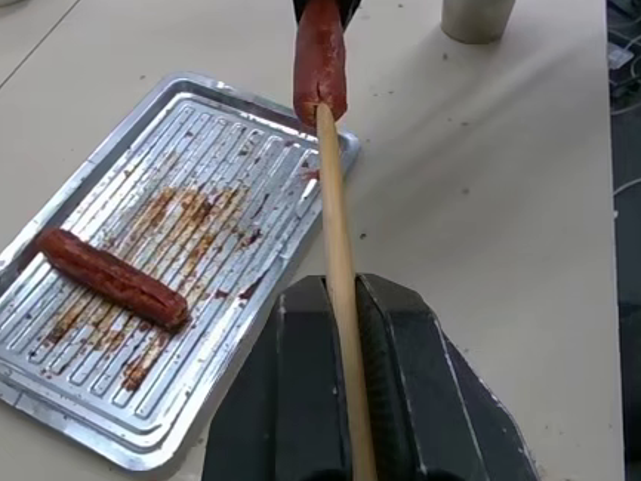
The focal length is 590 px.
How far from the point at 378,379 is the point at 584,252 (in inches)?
10.37

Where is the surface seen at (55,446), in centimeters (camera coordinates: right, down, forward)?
(-11.4, 8.8, 23.8)

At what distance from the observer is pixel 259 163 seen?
0.338m

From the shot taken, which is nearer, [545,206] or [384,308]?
[384,308]

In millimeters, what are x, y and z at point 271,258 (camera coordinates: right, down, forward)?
(-26, 9, 293)

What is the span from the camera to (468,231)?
1.015 ft

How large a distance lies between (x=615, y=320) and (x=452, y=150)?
0.131 metres

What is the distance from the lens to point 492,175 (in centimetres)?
33.6

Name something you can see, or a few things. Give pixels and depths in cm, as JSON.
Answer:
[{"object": "skewer", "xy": [336, 234], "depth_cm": 10.4}, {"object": "dark red sausage", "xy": [321, 49], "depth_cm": 17.1}]

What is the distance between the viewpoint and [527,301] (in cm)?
28.4

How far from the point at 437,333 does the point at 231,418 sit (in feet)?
0.090

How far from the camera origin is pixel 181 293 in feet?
0.926

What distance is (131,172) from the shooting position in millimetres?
335

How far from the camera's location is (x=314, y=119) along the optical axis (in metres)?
0.159

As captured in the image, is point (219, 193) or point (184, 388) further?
point (219, 193)

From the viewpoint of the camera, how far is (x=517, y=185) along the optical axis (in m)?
0.330

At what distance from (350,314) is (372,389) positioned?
14 mm

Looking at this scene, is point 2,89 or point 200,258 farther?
point 2,89
